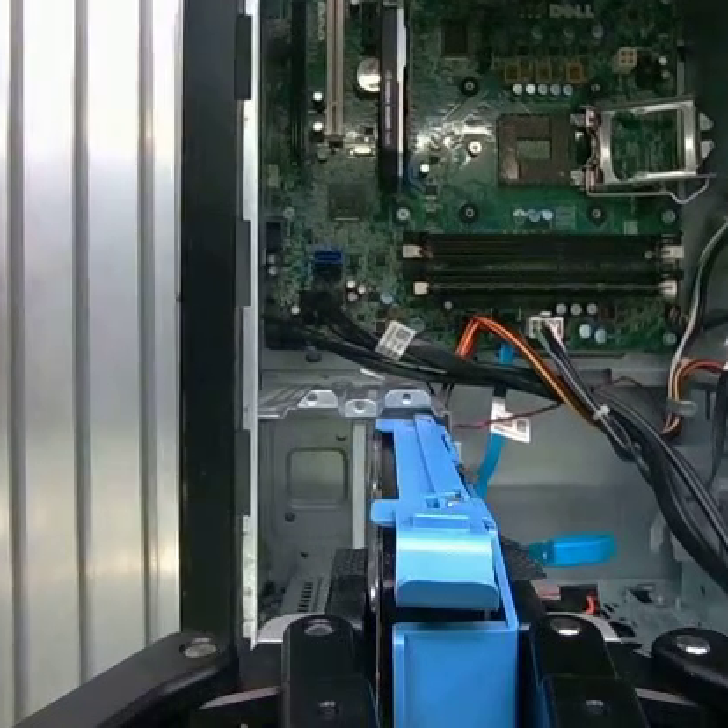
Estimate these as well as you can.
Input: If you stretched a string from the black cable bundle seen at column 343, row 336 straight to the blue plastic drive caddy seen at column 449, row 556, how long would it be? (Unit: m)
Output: 0.239
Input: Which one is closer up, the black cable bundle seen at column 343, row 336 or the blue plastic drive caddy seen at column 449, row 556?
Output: blue plastic drive caddy
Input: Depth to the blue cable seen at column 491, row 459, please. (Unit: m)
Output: 0.354
